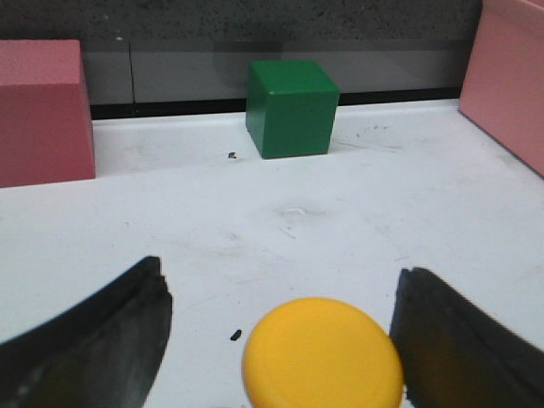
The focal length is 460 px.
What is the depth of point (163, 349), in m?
0.109
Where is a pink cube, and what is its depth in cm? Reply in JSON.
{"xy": [40, 117], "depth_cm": 23.9}
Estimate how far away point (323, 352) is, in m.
0.107
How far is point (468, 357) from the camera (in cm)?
8.3
